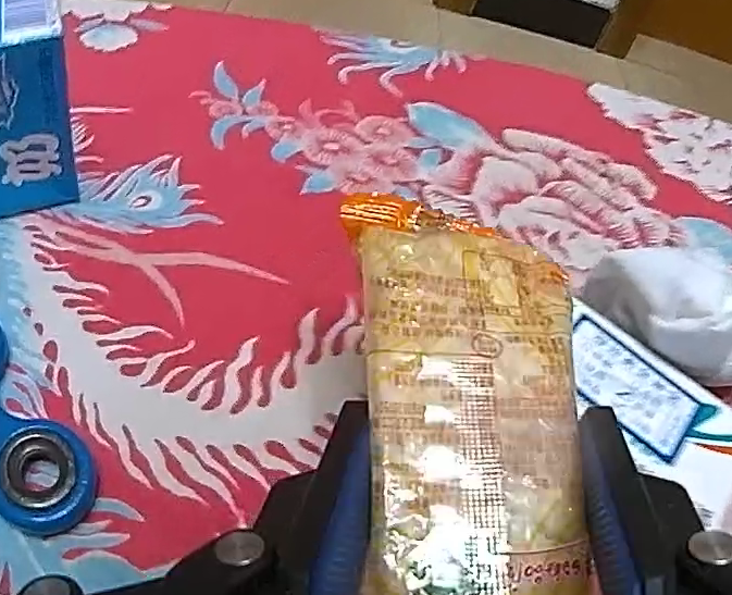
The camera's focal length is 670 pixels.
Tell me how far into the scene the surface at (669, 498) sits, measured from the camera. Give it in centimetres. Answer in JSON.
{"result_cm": 9.0}
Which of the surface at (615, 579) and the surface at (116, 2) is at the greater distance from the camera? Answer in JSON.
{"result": "surface at (116, 2)"}
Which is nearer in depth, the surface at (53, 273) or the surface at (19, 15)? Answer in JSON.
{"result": "surface at (19, 15)"}
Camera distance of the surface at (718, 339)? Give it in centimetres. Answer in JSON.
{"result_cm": 17.5}
